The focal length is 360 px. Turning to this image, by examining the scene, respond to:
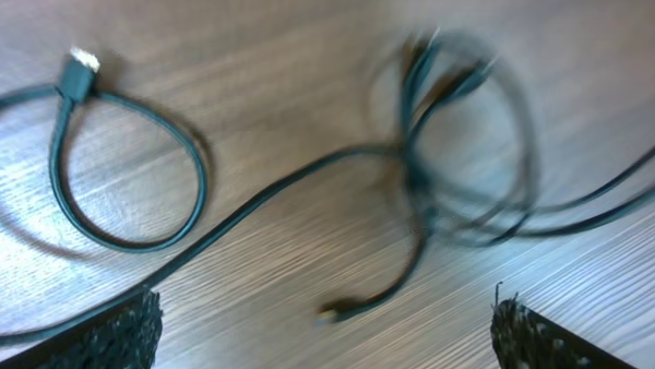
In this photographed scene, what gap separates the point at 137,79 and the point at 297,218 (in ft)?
0.438

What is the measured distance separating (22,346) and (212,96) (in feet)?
0.618

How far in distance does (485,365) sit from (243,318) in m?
0.223

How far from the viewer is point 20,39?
0.645 ft

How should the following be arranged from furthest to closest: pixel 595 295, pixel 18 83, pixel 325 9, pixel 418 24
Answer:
pixel 595 295 > pixel 418 24 > pixel 325 9 > pixel 18 83

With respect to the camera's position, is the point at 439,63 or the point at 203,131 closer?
the point at 203,131

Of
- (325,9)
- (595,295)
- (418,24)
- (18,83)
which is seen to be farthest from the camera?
(595,295)

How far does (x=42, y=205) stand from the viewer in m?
0.207

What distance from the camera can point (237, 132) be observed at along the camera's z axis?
0.767ft

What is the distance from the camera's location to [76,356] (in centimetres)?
6.5

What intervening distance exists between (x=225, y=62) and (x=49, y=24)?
95 millimetres

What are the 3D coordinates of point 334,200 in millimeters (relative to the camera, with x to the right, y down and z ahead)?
(5, 11, 257)

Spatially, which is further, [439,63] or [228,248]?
[439,63]

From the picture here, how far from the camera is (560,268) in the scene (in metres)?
0.327

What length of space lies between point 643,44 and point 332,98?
0.315 meters

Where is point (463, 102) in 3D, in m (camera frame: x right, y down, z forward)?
(0.108, -0.065, 0.279)

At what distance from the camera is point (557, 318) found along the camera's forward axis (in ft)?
1.092

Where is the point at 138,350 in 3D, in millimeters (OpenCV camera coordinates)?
(-45, 40, 84)

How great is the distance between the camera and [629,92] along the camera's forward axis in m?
0.330

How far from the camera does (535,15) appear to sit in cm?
29.1

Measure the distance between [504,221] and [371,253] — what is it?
126 millimetres

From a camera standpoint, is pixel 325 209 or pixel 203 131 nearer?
pixel 203 131

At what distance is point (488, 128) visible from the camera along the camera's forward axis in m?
0.289
